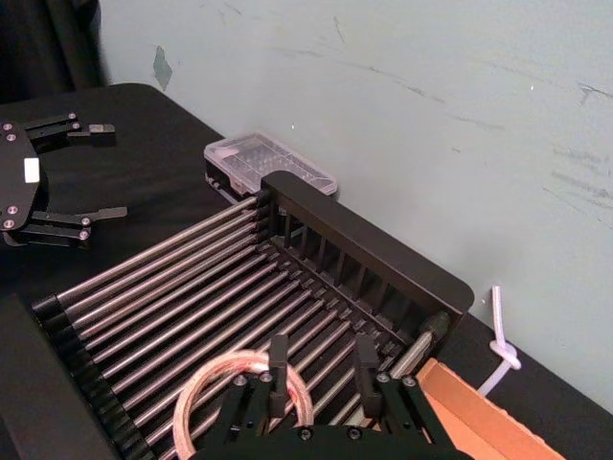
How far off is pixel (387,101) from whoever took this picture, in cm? 35.3
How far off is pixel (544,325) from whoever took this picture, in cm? 32.7
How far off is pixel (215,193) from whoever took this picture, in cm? 48.2
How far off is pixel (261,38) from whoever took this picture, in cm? 44.8
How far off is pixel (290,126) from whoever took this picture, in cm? 47.5
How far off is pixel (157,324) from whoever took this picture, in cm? 31.7
